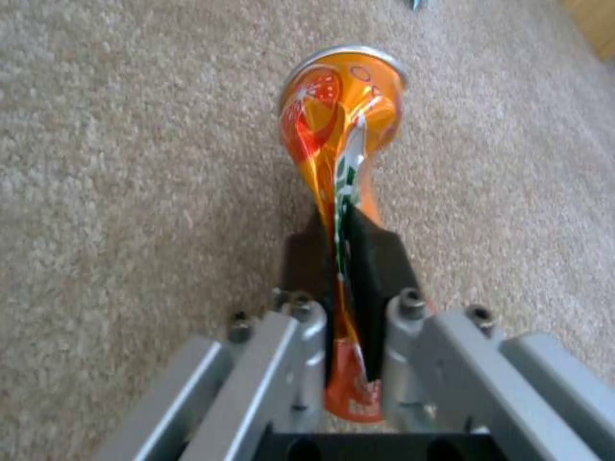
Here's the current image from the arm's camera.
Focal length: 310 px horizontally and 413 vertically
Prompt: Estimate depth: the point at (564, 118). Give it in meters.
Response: Somewhere near 0.449 m.

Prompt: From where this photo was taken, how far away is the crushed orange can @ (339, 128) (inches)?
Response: Approximately 5.2 in.

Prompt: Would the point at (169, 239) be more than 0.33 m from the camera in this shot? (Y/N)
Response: N

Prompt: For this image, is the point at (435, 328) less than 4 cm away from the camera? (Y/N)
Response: N

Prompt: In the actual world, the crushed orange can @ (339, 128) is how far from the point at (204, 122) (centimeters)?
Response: Estimated: 8.3 cm.

